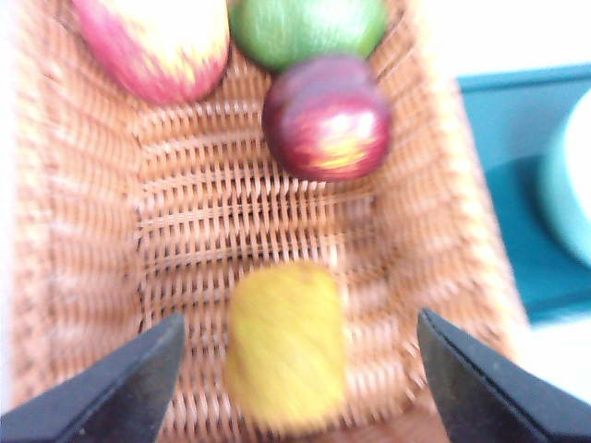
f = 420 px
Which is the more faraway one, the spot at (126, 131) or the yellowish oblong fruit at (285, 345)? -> The spot at (126, 131) is further away.
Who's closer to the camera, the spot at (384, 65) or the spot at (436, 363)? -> The spot at (436, 363) is the nearer one.
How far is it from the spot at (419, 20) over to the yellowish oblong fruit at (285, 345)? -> Roughly 16.7cm.
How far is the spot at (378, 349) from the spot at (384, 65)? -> The distance is about 15.1cm.
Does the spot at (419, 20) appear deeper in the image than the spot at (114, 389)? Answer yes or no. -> yes
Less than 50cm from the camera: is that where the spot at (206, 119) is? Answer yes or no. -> yes
